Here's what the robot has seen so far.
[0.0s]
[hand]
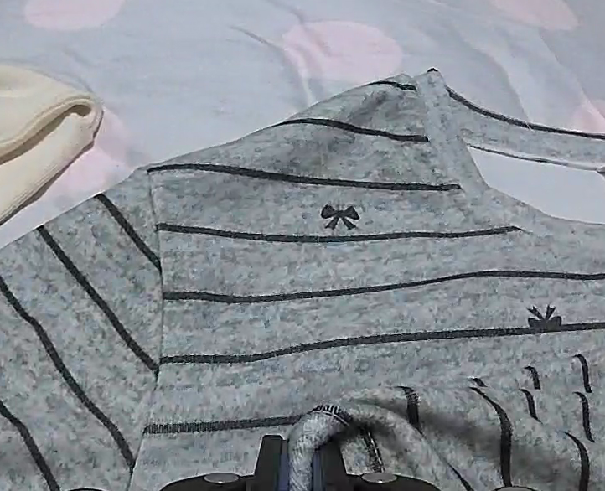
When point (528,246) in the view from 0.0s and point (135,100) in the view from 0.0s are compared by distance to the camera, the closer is point (528,246) in the view from 0.0s.
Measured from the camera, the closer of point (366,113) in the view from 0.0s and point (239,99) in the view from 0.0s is point (366,113) in the view from 0.0s.
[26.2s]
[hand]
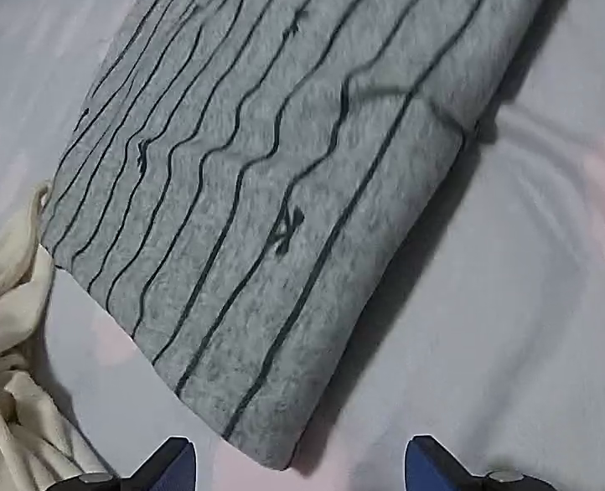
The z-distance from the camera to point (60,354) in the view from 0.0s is 21.2 centimetres.
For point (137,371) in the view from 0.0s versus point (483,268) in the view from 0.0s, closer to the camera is point (137,371) in the view from 0.0s.
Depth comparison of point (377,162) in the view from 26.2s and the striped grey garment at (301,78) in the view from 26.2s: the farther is the striped grey garment at (301,78) in the view from 26.2s.
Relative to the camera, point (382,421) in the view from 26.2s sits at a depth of 19.6 centimetres.
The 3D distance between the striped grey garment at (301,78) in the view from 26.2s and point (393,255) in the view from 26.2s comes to 8.8 centimetres.
